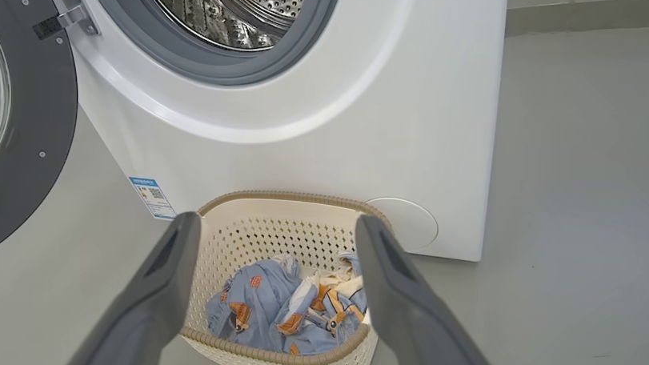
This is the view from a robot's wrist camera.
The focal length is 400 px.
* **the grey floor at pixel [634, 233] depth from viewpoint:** 22.7 inches
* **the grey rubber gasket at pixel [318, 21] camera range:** 15.6 inches
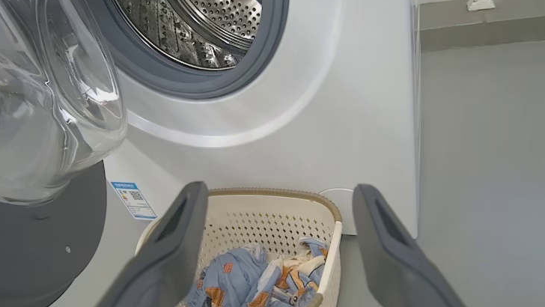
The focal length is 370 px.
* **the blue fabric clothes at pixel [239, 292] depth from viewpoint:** 21.3 inches
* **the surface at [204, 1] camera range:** 28.2 inches
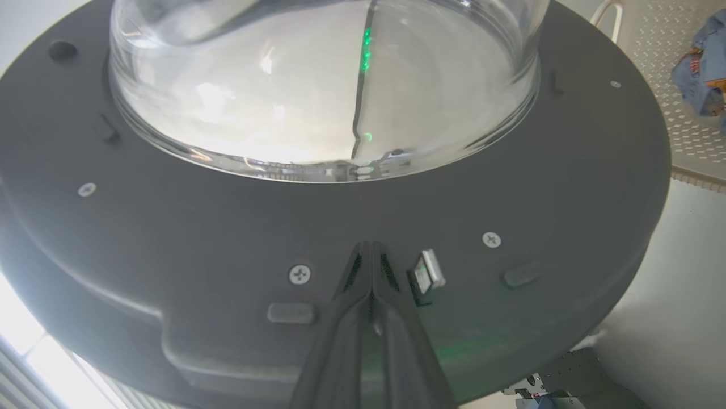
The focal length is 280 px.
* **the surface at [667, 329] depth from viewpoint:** 15.6 inches
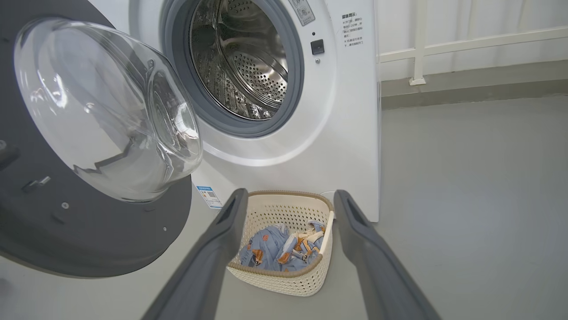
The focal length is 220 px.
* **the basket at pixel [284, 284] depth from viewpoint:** 16.8 inches
